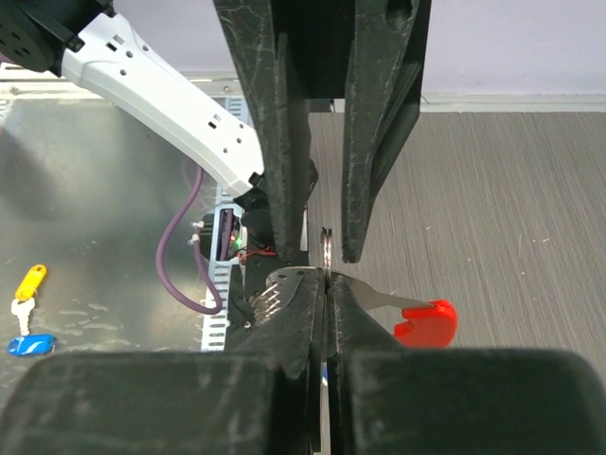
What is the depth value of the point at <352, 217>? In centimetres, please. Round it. 13 centimetres
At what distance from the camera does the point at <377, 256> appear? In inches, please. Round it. 21 inches
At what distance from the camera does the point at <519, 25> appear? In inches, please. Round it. 24 inches
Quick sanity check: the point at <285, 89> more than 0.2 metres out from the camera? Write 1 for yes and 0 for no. 0
